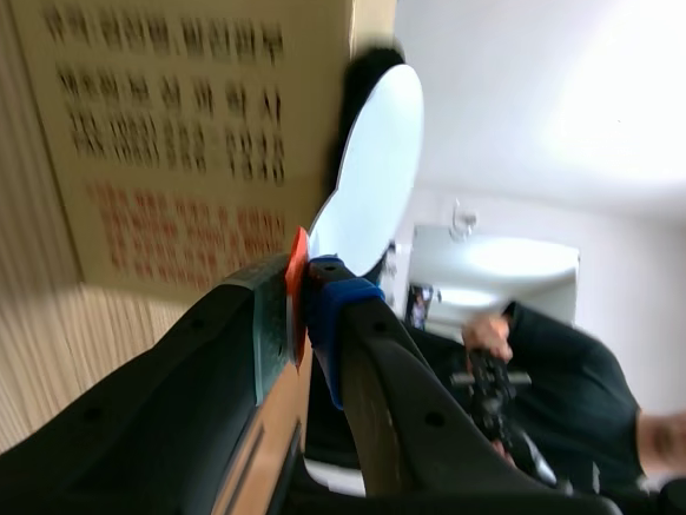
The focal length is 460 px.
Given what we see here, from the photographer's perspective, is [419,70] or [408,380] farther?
[419,70]

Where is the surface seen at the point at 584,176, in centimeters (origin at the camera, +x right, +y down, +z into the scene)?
(110.3, -37.3, 209.2)

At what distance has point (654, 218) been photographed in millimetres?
2300

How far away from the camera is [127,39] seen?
5.13 inches

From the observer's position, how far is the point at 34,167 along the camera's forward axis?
15.7 centimetres

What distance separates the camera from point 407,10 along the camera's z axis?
141.5 cm

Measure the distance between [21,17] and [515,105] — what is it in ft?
6.033

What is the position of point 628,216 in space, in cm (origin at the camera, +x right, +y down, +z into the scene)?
(147.7, -21.4, 235.3)

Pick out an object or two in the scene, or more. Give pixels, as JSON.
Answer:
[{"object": "white disc paddle", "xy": [374, 170]}]

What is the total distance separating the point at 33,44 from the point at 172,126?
0.048 m

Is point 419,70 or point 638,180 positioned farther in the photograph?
point 638,180

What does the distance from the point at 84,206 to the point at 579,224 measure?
8.636ft

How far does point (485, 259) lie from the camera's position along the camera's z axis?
2.748 meters

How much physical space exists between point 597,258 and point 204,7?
2636mm

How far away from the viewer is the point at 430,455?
6.0 centimetres

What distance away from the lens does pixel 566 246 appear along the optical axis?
241.7 centimetres

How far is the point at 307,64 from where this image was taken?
0.406 ft

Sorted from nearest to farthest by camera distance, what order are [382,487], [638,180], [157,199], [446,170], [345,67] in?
[382,487]
[345,67]
[157,199]
[638,180]
[446,170]
